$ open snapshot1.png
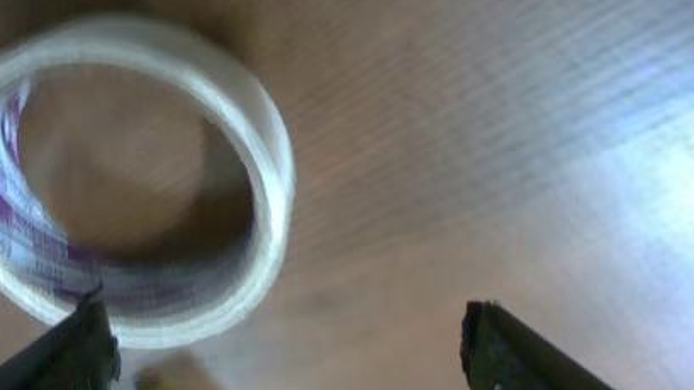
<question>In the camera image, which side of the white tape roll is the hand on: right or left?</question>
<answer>right</answer>
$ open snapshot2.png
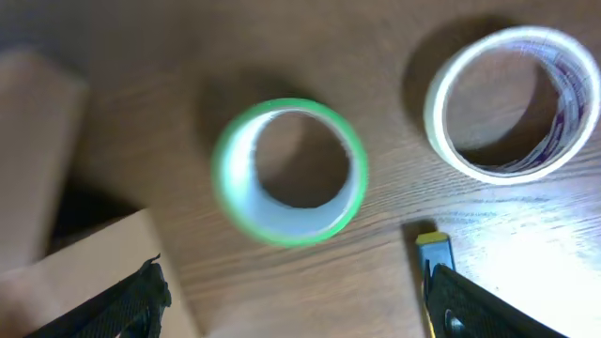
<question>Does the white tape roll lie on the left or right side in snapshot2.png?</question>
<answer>right</answer>
